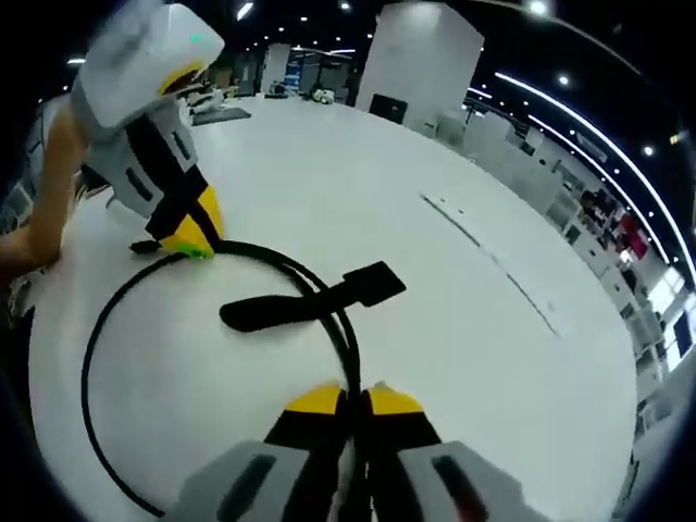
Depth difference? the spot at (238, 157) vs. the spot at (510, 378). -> 16.4 cm
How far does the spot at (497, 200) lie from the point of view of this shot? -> 46.9 cm
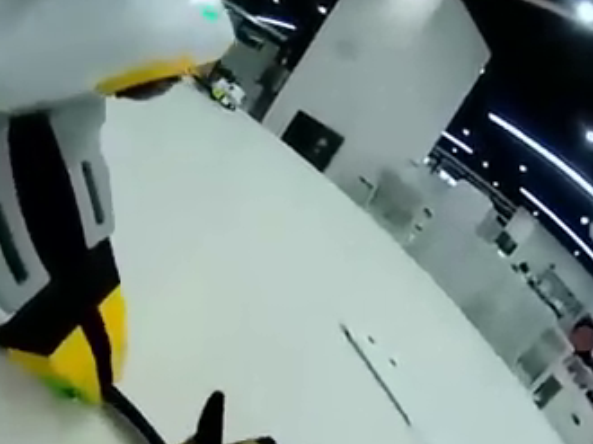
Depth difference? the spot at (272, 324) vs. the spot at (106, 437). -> 16.8 cm
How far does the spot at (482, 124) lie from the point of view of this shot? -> 489.2 cm
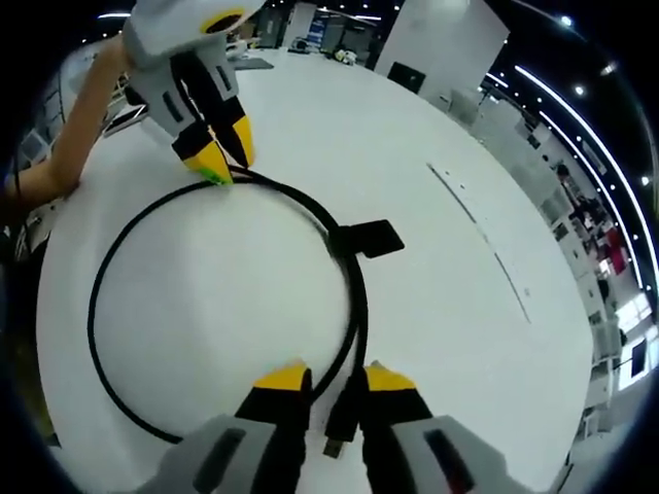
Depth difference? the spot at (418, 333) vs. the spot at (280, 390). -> 7.8 cm
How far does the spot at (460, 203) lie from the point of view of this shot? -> 28.1 cm
